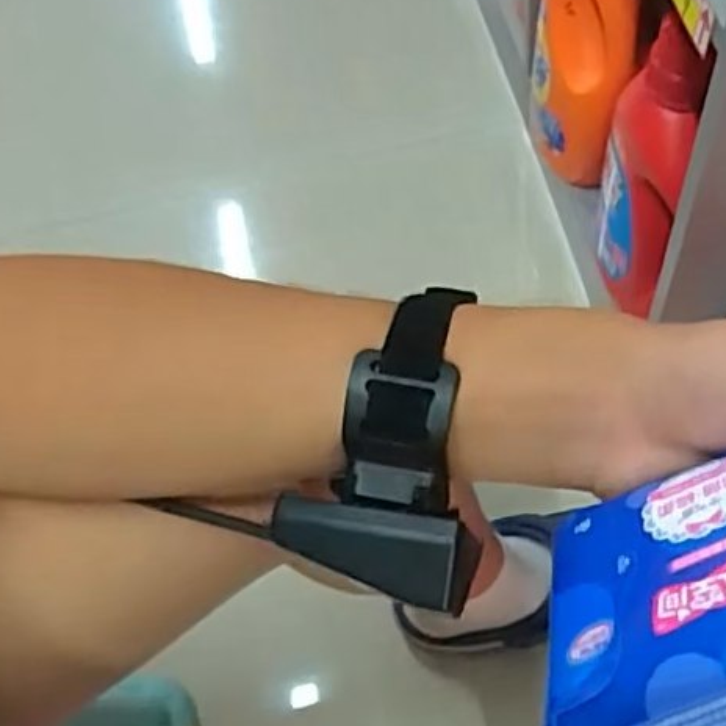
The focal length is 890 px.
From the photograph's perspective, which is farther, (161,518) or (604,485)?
(161,518)

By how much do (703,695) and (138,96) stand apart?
2.216m

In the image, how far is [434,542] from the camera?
298mm

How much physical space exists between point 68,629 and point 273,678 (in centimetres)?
51.7

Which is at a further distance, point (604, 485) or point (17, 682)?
point (17, 682)

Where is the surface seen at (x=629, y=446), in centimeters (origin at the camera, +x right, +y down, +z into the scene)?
(8.7, 2.7, 27.8)

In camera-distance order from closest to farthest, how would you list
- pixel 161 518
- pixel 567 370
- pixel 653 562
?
pixel 653 562
pixel 567 370
pixel 161 518

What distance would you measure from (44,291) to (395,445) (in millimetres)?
134

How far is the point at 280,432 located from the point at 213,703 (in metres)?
0.637

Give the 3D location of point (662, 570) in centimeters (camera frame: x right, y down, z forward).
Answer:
(8.2, 5.7, 23.3)

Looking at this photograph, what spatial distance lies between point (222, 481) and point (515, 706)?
58.7 cm

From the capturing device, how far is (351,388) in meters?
0.299

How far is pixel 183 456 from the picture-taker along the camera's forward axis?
0.314m

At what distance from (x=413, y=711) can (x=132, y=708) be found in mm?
243

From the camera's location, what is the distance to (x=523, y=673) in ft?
2.671

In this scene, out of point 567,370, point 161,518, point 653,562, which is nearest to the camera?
point 653,562

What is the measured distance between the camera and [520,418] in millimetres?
289

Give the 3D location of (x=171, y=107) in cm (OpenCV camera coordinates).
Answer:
(-43.9, -60.9, 218.2)

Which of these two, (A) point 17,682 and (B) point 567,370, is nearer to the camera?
(B) point 567,370

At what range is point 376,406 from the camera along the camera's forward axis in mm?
294

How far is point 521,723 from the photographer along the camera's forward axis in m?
0.801

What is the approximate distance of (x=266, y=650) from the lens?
0.872 meters

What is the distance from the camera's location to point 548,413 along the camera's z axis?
285 millimetres
